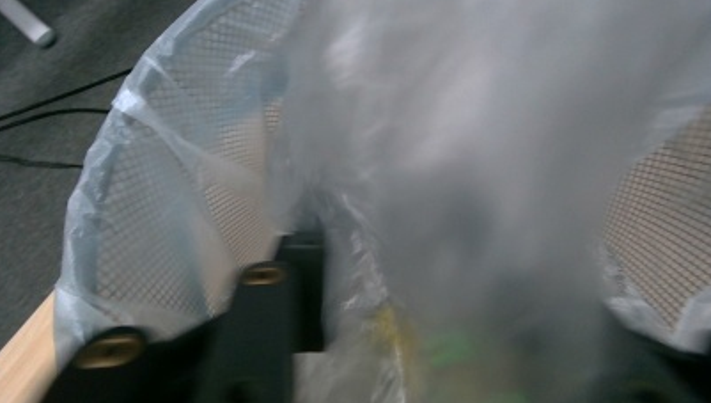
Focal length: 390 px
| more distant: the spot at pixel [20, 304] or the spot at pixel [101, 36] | spot at pixel [101, 36] |
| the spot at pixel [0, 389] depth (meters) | 0.38 |
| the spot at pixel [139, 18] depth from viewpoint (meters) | 1.31 |
